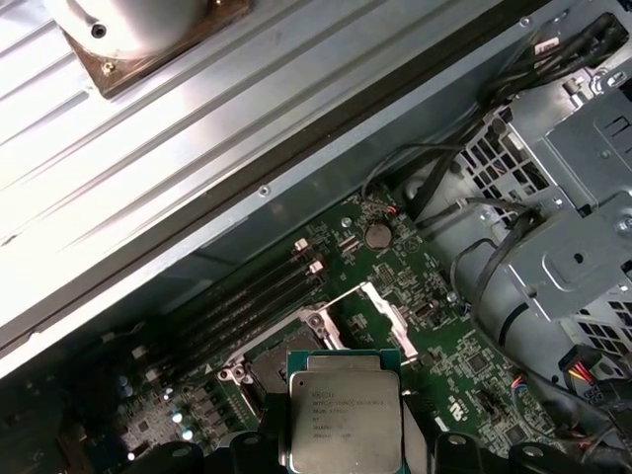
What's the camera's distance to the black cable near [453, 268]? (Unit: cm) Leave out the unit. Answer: 26.8
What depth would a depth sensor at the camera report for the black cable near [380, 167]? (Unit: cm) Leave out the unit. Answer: 27.8
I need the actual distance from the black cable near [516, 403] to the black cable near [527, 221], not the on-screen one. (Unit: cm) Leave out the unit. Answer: 14.4
